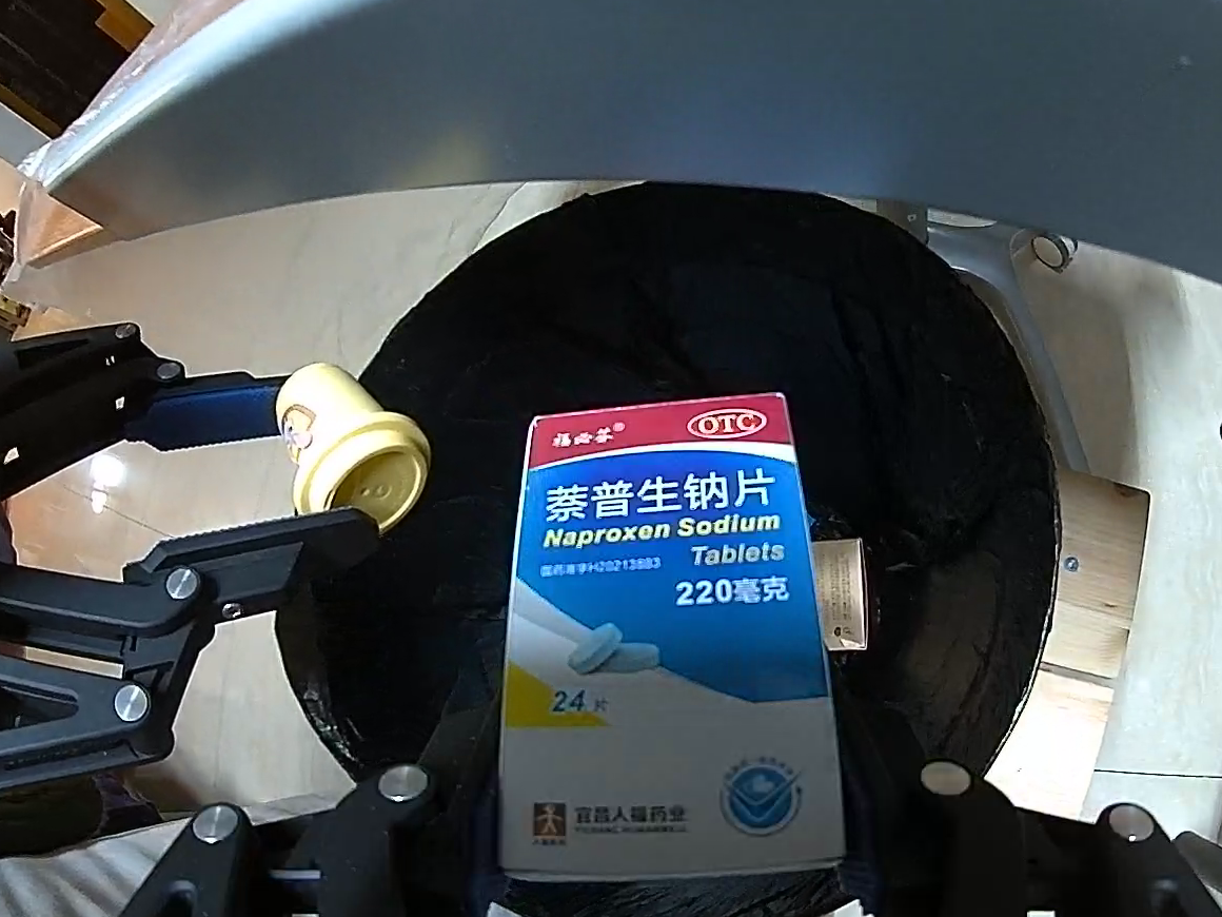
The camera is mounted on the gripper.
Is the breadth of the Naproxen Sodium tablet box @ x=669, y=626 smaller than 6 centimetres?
Yes.
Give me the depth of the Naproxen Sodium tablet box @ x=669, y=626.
It's about 3.0 inches away.
